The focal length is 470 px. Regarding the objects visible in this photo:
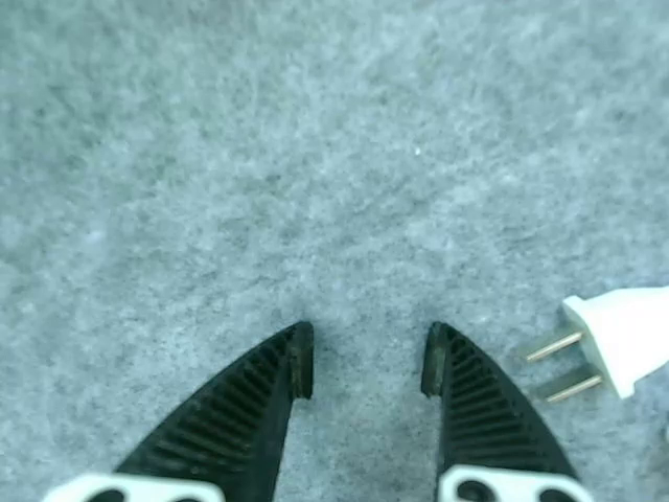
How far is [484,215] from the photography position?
0.470 feet

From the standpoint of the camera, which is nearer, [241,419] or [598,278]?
[241,419]

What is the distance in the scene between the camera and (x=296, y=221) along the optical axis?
15.0 centimetres

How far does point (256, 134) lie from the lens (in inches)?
5.71

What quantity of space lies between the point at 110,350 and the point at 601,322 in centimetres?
15.9

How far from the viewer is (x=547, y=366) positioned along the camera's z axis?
152 millimetres

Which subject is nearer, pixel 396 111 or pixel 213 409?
pixel 213 409

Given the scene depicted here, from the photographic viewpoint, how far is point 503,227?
143 millimetres

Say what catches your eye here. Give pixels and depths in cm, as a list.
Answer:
- loose two-prong plug [617,346]: 12.9 cm

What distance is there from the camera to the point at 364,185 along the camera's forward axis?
0.145 meters

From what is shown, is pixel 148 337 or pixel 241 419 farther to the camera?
pixel 148 337

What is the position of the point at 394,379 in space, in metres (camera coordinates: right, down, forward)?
(0.017, 0.043, 0.159)

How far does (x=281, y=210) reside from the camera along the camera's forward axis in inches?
5.90

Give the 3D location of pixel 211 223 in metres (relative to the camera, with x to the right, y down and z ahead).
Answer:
(-0.043, -0.009, 0.153)

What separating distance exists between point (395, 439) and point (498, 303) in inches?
2.35

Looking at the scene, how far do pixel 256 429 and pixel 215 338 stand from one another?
77mm

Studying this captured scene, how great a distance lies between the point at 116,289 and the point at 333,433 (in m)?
0.090

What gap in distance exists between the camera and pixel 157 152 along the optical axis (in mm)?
149
